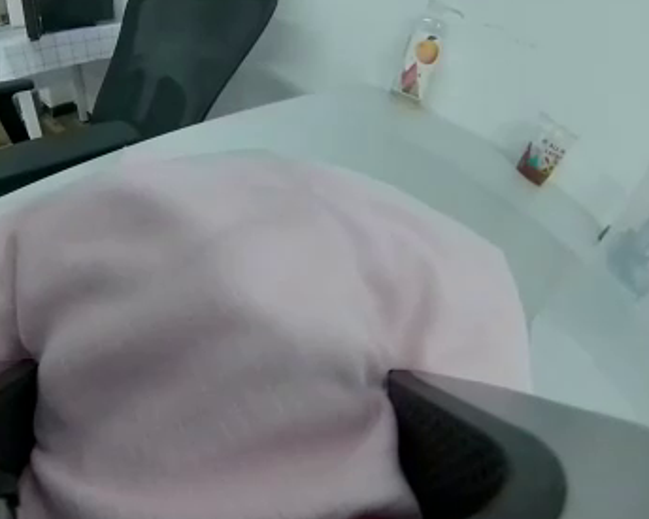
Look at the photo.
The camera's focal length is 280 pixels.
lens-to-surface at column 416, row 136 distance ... 48.4 centimeters
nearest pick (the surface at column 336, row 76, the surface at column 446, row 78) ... the surface at column 446, row 78
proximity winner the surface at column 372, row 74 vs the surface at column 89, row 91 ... the surface at column 372, row 74
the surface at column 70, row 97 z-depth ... 145.7 centimeters
